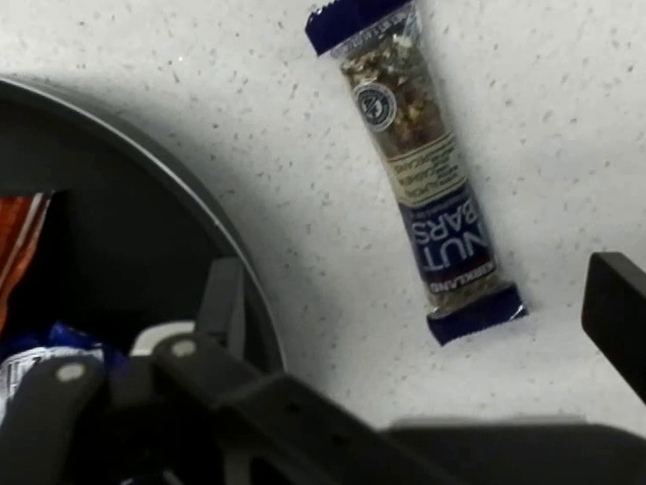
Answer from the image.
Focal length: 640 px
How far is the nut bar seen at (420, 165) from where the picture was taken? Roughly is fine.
Approx. 27 centimetres.
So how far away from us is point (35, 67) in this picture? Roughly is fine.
Approx. 27 centimetres.
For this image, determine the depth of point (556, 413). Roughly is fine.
Approx. 34 centimetres.
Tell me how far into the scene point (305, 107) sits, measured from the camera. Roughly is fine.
Approx. 28 centimetres.
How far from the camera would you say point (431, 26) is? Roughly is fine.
Approx. 27 centimetres.
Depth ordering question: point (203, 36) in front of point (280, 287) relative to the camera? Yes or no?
Yes.
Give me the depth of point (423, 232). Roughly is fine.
Approx. 28 centimetres.
